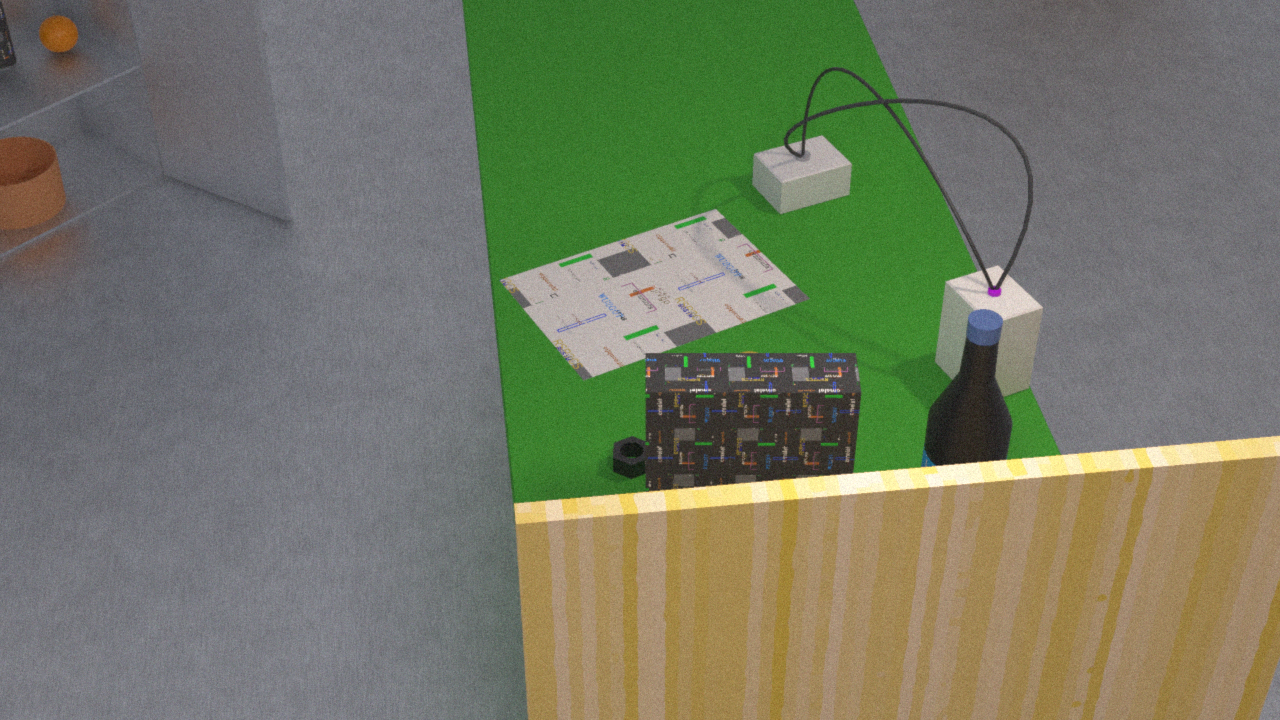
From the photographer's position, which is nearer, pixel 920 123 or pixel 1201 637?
pixel 1201 637

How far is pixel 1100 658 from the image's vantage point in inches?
54.07

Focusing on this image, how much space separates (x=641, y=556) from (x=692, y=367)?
0.318 meters

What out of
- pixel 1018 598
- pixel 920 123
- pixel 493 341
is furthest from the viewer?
pixel 920 123

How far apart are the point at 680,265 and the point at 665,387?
0.619 metres

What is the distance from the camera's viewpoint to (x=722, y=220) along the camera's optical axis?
7.154ft

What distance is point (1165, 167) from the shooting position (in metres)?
3.432

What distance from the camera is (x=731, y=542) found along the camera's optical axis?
124.1 centimetres

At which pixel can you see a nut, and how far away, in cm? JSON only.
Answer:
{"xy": [626, 463], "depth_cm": 181.4}

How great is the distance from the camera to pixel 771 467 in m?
1.555

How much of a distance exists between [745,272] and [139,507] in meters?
1.128

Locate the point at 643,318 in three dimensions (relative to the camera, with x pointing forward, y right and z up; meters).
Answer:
(2.030, 0.004, 0.047)

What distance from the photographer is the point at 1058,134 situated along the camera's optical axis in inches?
138.74

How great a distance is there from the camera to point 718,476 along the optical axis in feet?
5.127

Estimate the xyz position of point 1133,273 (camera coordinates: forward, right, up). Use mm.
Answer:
(3168, 879, 154)

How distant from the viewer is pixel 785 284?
2.080 metres

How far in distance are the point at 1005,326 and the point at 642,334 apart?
0.409 meters

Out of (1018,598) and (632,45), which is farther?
(632,45)
